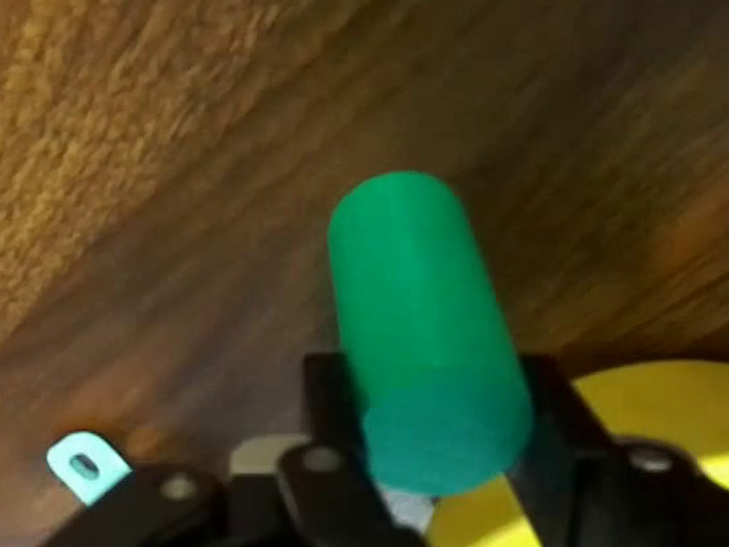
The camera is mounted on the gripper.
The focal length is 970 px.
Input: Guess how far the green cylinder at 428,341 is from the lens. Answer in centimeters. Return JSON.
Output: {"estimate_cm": 15.3}
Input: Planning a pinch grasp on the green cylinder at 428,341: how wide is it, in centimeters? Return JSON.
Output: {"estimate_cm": 2.7}
